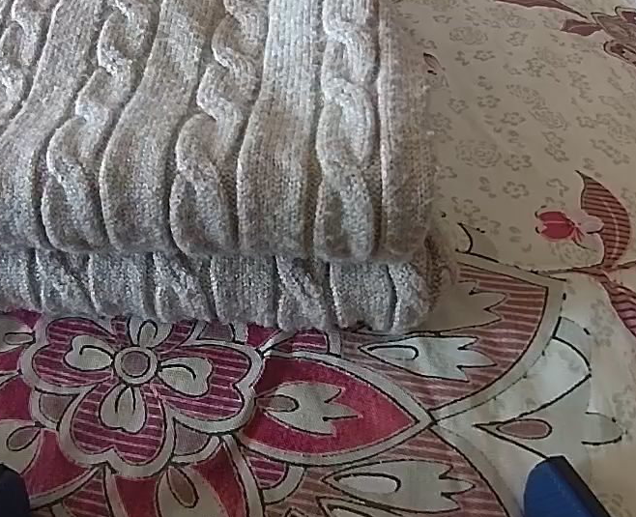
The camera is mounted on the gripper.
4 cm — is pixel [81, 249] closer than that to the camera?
No.
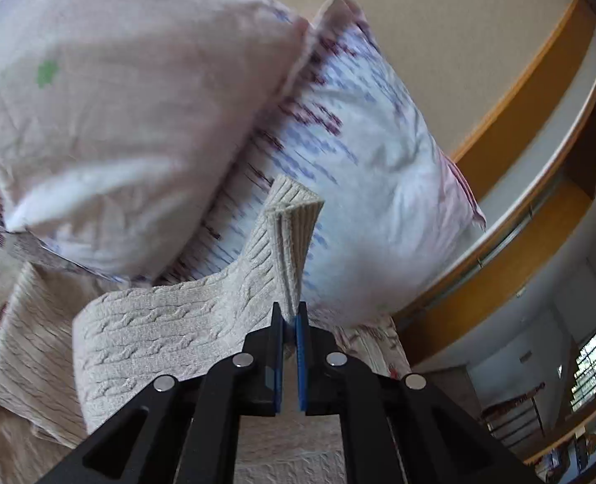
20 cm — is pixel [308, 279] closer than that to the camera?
No.
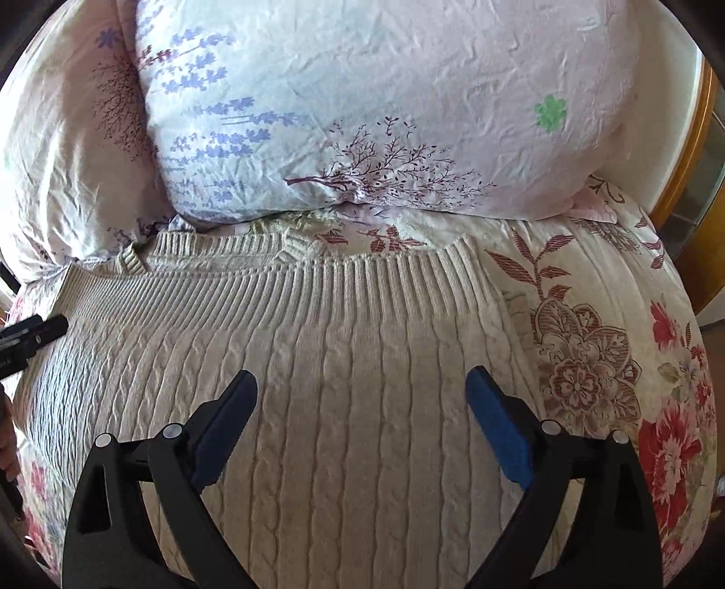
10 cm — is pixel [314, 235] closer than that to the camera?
No.
